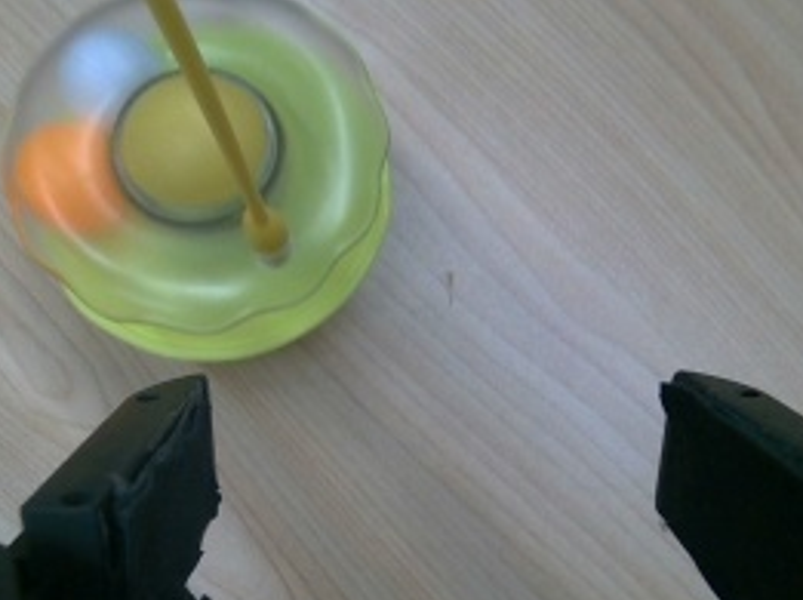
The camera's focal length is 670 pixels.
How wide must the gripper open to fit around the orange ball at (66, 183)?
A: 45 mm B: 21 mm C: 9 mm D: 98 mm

B

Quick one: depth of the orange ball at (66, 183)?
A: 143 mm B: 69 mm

A

